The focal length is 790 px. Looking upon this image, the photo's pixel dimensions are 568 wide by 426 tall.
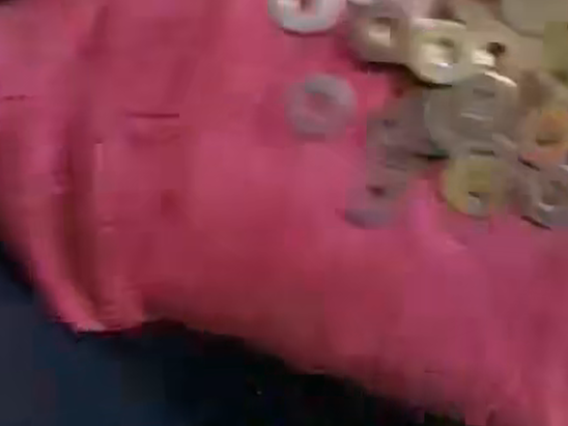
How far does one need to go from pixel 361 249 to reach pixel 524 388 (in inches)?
3.46

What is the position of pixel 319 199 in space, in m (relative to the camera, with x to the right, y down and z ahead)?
(0.014, -0.005, 0.313)

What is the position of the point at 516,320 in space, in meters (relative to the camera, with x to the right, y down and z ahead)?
(0.094, 0.043, 0.312)

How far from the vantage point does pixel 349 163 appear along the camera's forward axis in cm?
31.0

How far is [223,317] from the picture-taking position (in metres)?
0.323

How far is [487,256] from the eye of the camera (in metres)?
0.311

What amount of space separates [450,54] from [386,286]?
0.307 ft

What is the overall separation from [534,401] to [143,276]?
0.167 m

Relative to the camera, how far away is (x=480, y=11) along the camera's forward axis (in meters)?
0.300

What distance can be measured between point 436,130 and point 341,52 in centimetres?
4.8

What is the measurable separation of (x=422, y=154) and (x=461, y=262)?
0.046 m

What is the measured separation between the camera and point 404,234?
0.312 m

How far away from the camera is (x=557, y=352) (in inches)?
12.19

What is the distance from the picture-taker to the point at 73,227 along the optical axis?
32.0cm

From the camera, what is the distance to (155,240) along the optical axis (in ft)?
1.055

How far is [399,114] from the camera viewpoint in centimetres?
30.7

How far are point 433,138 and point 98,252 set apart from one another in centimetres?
14.1

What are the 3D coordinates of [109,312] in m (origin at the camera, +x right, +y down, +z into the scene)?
(-0.072, 0.041, 0.328)
